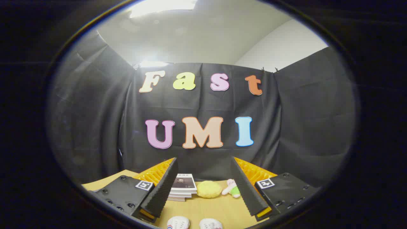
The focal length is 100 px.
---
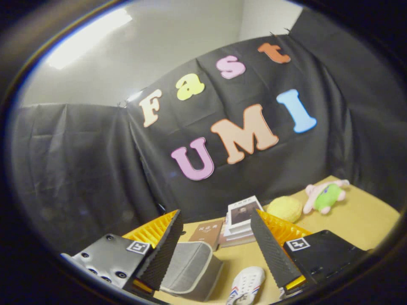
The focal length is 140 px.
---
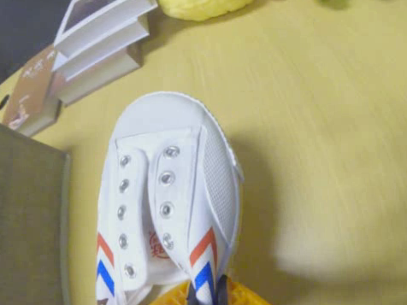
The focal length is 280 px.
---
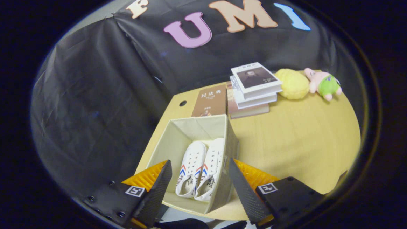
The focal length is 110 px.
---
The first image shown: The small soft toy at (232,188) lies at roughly 49 cm from the camera.
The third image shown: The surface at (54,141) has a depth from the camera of 44 cm.
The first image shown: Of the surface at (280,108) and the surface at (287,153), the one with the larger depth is the surface at (280,108).
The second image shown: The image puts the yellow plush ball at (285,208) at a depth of 45 cm.
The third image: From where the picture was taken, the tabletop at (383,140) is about 23 cm away.
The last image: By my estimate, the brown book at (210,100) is 58 cm from the camera.
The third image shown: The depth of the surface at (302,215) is 23 cm.
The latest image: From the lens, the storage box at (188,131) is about 40 cm away.
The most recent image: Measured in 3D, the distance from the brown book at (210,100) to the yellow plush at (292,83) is 40 cm.
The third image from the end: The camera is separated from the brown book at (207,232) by 62 cm.
